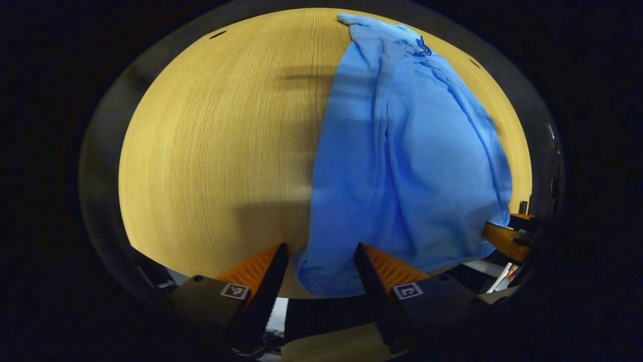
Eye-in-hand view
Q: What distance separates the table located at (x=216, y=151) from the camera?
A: That's 4.8 inches.
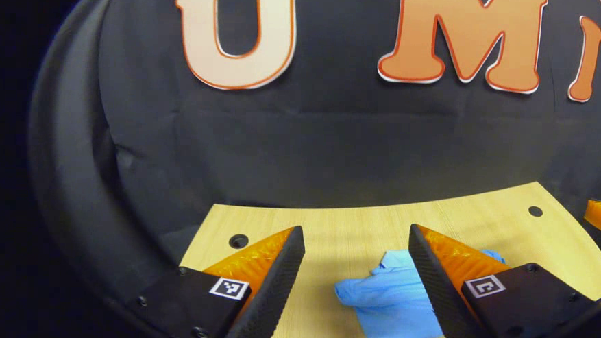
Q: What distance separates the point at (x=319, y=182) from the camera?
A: That's 21.5 inches.
